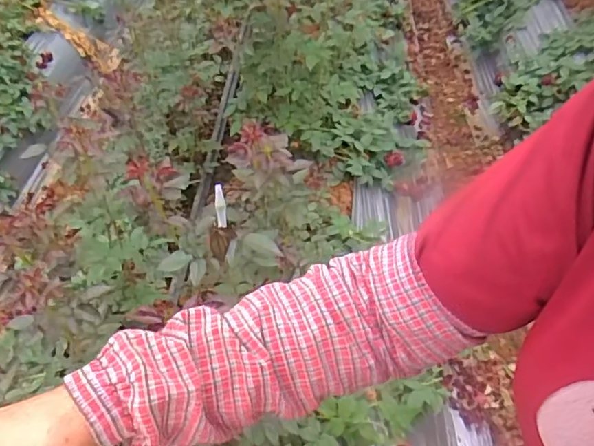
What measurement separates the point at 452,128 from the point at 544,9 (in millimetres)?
596

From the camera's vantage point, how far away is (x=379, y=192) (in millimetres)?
1587

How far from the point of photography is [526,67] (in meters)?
1.941

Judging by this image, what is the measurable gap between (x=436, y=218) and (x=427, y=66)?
2.310m

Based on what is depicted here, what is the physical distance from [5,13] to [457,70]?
7.082 feet

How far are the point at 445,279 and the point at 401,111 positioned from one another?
5.140ft

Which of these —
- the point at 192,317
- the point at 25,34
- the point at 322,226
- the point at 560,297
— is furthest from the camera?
the point at 25,34

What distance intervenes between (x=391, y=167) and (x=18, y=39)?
189.2 cm

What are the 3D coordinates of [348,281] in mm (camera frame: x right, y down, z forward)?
(41, 46, 406)

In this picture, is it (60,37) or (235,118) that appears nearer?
(235,118)

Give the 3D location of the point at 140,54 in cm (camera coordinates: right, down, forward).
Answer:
(-42.6, -45.9, 139.1)

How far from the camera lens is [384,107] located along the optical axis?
1.824m

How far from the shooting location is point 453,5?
264.9 centimetres

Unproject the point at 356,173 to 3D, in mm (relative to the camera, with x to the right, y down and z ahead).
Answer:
(181, -152, 1559)

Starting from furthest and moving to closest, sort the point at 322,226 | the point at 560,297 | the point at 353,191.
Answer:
1. the point at 353,191
2. the point at 322,226
3. the point at 560,297

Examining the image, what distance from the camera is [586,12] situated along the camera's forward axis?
193.9 cm

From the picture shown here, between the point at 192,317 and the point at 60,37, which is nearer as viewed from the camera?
the point at 192,317

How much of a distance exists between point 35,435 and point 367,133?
140.1 centimetres

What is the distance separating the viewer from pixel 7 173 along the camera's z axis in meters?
2.028

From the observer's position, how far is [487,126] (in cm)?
212.9

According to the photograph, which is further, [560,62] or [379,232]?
[560,62]

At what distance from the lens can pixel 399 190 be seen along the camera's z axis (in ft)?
5.358

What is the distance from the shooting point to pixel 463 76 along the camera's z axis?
2.393 metres
